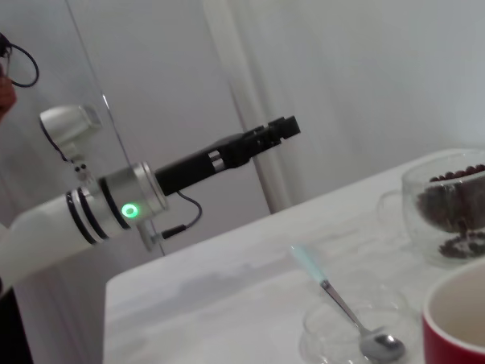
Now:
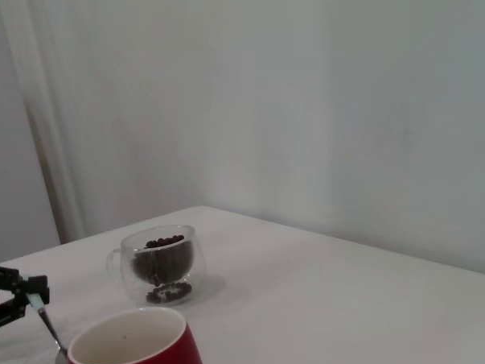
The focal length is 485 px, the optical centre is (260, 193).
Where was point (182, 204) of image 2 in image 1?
[414, 153]
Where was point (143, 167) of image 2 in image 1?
[360, 119]
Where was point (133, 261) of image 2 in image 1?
[422, 200]
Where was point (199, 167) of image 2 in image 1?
[440, 102]
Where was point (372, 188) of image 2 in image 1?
out of view
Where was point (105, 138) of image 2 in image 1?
[312, 95]
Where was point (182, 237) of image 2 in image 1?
[484, 167]
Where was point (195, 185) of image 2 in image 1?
[434, 126]
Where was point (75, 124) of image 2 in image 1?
[277, 89]
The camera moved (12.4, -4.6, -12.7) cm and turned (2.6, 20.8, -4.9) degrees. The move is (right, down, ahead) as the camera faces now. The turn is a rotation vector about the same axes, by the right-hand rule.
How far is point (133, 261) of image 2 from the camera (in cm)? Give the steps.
Match in image 1: (422, 200)
Lens distortion: small
With the camera's turn undone = (422, 200) rotated by (-2.6, -20.8, 4.9) degrees = (239, 227)
Disparity in x = 239 - 133 = 106 px
Pixels from centre = 239 - 260 = -21 px
Depth = (focal length · move right - pixels from centre · move ahead) / disparity = (485 · 12.4 - (-21) · (-12.7)) / 106 = (6014 - 266.7) / 106 = 5747.3 / 106 = 54.2 cm
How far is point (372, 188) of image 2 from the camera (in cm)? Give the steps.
Match in image 1: out of view, so can't triangulate
Depth ≈ 66.2 cm
